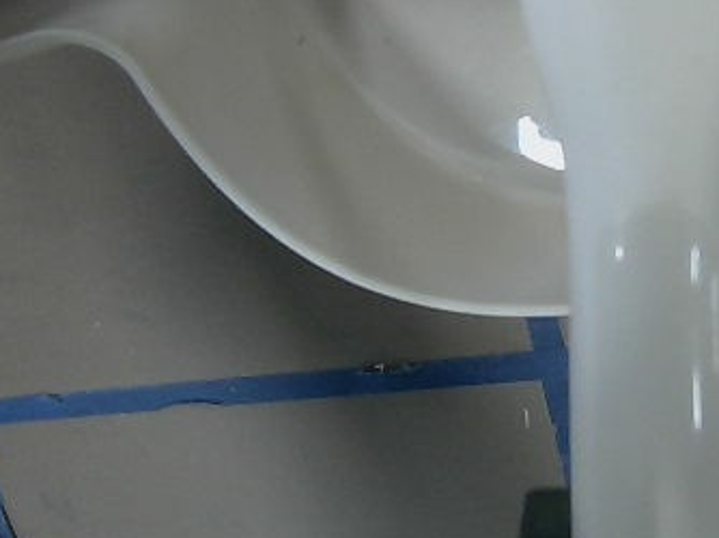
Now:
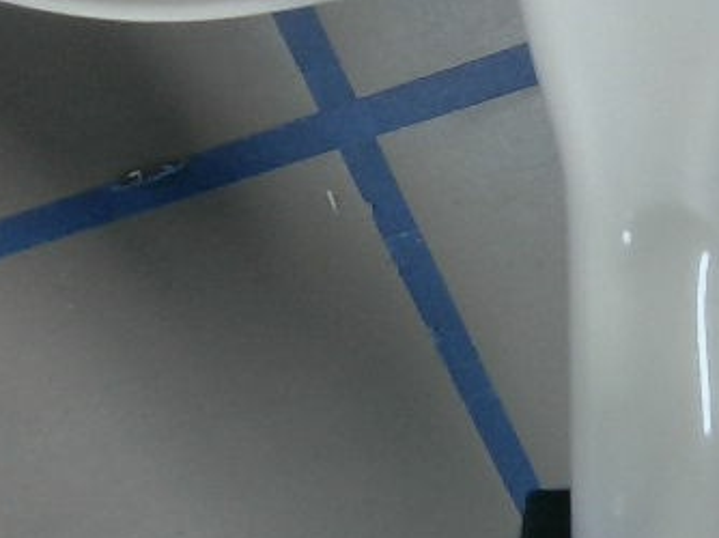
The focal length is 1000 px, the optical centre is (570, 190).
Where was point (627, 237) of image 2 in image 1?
moved
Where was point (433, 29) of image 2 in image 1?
hidden
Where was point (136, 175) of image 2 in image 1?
[380, 367]
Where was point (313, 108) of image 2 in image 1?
[529, 347]
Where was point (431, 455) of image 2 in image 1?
out of view
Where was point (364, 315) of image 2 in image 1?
hidden
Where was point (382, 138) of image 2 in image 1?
hidden
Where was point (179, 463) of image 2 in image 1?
out of view
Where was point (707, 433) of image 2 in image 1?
moved
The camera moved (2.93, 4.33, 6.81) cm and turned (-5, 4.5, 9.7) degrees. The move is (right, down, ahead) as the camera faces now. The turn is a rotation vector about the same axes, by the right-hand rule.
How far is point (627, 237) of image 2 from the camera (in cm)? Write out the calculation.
Match in image 1: it moved, so can't triangulate
Depth ≈ 12.3 cm
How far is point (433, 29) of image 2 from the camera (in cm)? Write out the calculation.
Match in image 1: hidden, so can't triangulate
Depth ≈ 21.9 cm
